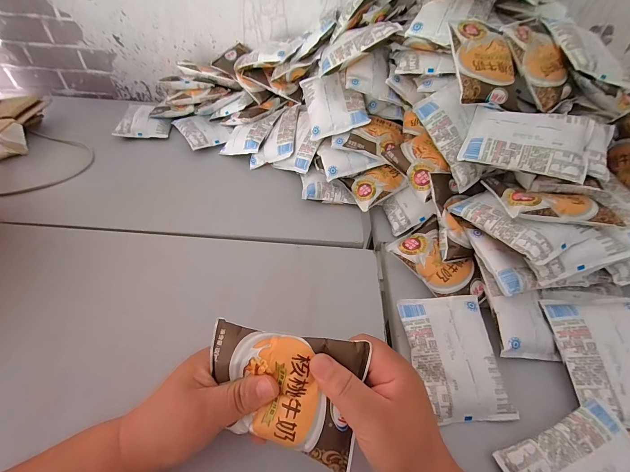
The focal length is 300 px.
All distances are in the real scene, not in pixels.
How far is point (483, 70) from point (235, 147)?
407mm

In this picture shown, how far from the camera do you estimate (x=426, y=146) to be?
427mm

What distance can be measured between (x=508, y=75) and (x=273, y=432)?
18.63 inches

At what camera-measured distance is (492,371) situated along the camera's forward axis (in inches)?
12.49

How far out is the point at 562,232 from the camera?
0.34 metres

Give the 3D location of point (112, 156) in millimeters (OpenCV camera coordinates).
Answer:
(-372, -145, 554)

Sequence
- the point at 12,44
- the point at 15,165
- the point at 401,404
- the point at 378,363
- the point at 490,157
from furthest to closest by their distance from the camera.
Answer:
1. the point at 12,44
2. the point at 15,165
3. the point at 490,157
4. the point at 378,363
5. the point at 401,404

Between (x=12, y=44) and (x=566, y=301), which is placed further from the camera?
(x=12, y=44)

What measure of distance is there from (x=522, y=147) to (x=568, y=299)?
19.4 centimetres

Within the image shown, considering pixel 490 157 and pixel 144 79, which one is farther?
pixel 144 79

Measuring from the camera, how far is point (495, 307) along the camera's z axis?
14.19 inches

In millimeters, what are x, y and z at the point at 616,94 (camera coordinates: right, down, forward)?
(410, -192, 410)

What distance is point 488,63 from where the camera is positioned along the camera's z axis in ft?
1.25

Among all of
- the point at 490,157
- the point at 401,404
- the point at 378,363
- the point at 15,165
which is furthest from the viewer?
the point at 15,165

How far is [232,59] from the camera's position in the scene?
1.971ft

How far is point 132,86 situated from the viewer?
697mm

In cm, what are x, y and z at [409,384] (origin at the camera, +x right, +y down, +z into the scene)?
(7.1, 11.0, 22.4)

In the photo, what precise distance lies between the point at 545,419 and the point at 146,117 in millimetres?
782

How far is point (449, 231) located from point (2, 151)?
0.73 metres

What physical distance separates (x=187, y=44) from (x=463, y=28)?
0.53m

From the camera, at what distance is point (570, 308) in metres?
0.35

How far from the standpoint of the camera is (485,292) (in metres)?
0.38

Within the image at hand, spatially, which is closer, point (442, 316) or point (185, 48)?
point (442, 316)
